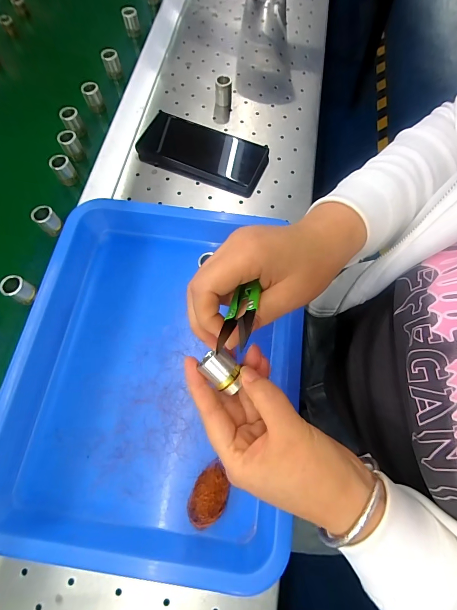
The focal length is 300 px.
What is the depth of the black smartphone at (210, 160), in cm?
40.0
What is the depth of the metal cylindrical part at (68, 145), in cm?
39.8
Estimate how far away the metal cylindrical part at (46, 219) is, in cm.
35.8
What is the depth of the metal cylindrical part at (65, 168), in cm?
38.6
